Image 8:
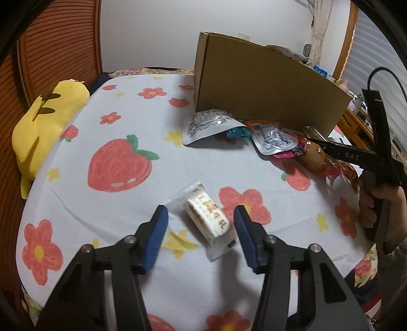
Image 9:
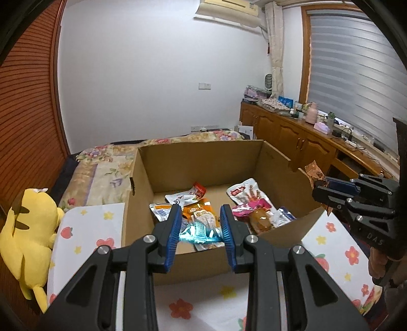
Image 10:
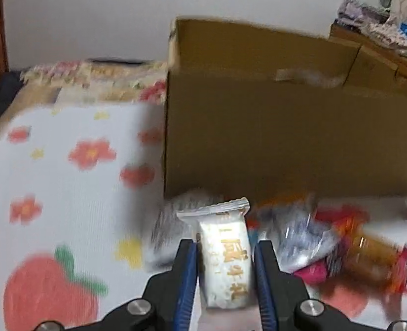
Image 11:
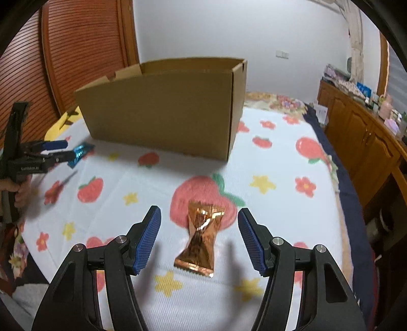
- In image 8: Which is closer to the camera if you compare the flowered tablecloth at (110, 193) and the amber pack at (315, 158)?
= flowered tablecloth
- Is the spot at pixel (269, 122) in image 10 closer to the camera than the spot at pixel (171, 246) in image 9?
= No.
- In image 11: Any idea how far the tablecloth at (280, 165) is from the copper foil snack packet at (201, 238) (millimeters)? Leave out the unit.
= 156
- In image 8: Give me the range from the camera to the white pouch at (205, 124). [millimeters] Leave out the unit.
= 183
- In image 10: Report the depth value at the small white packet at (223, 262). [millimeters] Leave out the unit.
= 115
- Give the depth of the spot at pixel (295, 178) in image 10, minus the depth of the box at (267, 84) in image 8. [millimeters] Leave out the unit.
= 86
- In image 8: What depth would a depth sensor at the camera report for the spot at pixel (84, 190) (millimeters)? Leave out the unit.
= 122
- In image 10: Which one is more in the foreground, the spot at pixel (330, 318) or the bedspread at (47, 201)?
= spot at pixel (330, 318)
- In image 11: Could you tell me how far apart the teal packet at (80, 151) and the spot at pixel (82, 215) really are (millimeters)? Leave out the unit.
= 153
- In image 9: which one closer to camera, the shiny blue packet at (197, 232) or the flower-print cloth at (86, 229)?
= shiny blue packet
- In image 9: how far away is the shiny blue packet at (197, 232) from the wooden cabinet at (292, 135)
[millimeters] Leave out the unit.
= 1621
